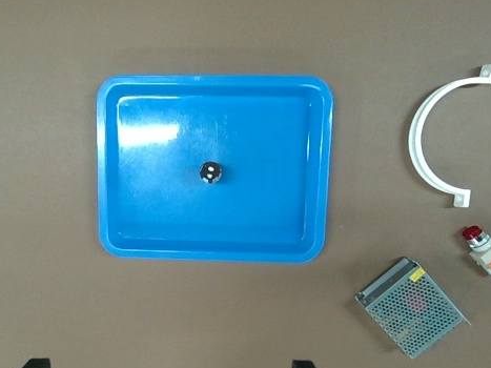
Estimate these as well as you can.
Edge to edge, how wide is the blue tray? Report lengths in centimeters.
33.0 centimetres.
